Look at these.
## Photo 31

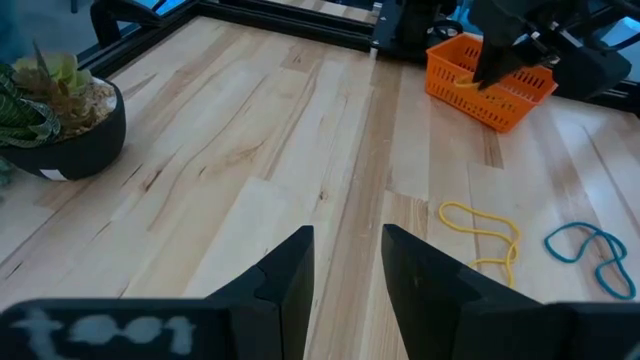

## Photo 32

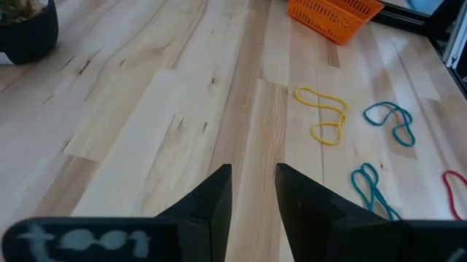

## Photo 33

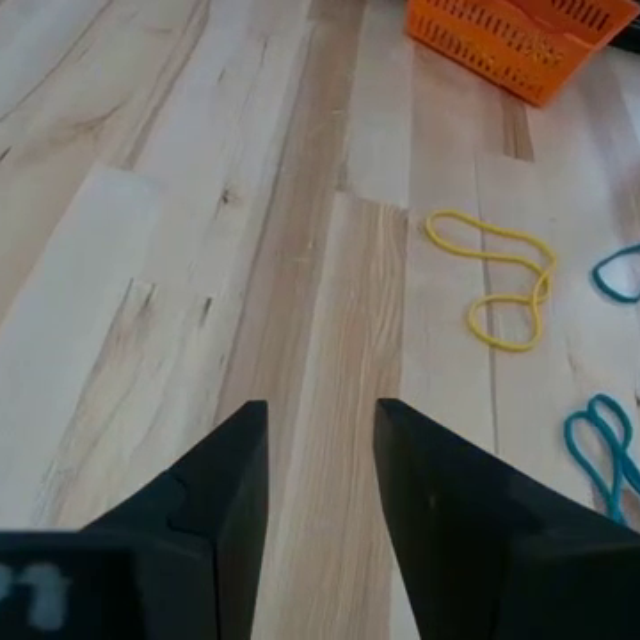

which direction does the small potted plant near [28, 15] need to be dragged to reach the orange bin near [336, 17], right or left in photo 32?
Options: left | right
right
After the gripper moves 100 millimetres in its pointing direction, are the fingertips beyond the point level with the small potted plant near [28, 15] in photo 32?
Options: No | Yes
No
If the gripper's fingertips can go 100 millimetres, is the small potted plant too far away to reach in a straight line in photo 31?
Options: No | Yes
Yes
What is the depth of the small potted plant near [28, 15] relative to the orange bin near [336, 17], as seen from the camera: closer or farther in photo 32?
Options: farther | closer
closer
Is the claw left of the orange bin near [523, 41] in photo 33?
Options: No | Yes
Yes
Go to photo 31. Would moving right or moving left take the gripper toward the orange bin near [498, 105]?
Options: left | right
right
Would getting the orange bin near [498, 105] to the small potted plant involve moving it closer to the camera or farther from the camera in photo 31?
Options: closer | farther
closer
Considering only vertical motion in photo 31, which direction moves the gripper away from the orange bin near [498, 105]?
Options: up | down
down
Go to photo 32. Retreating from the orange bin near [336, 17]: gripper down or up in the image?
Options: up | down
down
